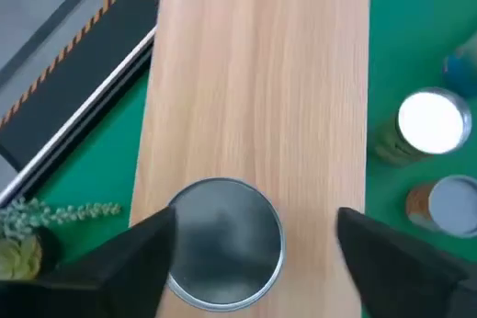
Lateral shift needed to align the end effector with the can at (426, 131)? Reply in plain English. Taken left-right from the claw, the can at (426, 131) is located 7.2 inches to the right.
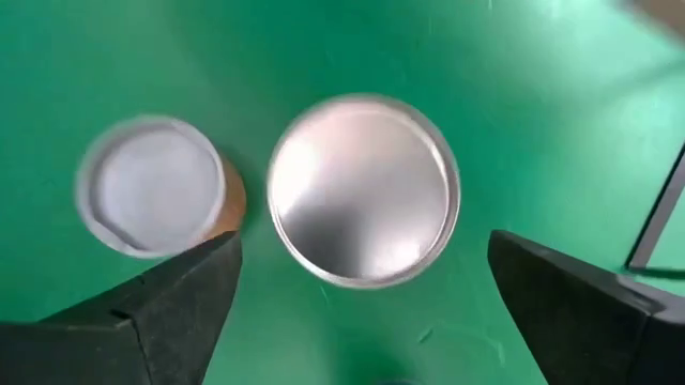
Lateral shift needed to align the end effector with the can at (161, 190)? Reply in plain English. Taken left-right from the claw, the can at (161, 190) is located 3.8 inches to the left.
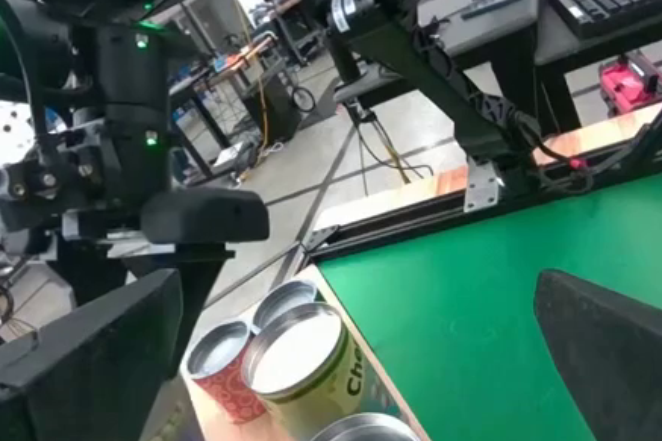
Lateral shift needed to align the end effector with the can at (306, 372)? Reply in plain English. Taken left-right from the claw, the can at (306, 372) is located 0.6 inches to the left.
